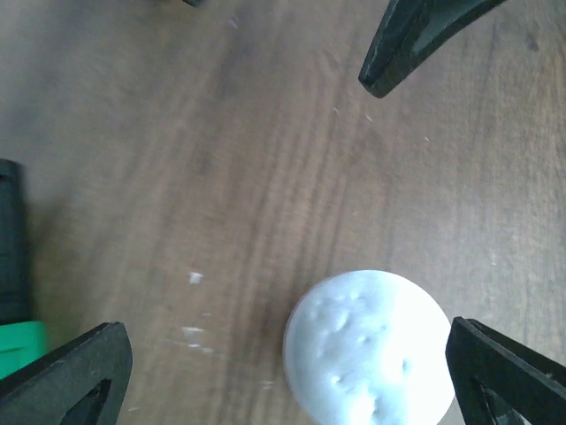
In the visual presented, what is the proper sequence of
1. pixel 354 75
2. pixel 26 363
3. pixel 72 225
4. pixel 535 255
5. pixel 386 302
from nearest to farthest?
pixel 386 302 < pixel 26 363 < pixel 535 255 < pixel 72 225 < pixel 354 75

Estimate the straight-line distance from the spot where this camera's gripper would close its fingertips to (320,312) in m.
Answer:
0.084

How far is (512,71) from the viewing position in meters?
0.292

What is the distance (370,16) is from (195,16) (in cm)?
16.4

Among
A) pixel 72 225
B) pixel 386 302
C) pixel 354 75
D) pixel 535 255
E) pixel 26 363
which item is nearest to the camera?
pixel 386 302

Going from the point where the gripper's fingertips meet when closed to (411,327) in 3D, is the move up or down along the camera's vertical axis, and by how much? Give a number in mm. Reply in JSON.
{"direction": "down", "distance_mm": 21}

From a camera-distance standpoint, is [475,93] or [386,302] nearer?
[386,302]

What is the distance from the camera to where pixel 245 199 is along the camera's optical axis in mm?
269

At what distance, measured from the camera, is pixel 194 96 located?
0.985 feet

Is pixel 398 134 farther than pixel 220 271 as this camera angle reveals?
Yes

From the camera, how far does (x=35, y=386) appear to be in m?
0.061

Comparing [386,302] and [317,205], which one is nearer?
[386,302]

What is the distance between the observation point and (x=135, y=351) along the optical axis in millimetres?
238

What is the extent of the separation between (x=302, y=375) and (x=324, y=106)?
211 mm

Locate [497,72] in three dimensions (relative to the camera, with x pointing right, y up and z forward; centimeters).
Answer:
(18.0, 12.2, 29.3)

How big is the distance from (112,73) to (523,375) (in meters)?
0.358

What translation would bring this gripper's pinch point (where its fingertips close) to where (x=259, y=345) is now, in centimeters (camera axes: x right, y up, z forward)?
(-1.9, -5.4, 14.1)

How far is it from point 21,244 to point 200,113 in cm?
16.3

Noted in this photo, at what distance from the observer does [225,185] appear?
0.896ft

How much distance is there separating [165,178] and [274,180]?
88 mm

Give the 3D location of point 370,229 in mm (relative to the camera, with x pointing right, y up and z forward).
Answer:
(62, -10, 256)

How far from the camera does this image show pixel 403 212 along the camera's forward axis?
259 mm

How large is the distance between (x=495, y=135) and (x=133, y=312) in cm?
30.8

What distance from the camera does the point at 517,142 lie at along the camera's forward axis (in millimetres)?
272

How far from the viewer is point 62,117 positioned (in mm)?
301

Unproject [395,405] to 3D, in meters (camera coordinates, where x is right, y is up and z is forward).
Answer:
(0.051, -0.088, 0.159)

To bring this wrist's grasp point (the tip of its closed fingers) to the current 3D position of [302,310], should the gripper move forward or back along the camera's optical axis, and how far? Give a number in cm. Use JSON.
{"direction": "forward", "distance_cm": 8.3}
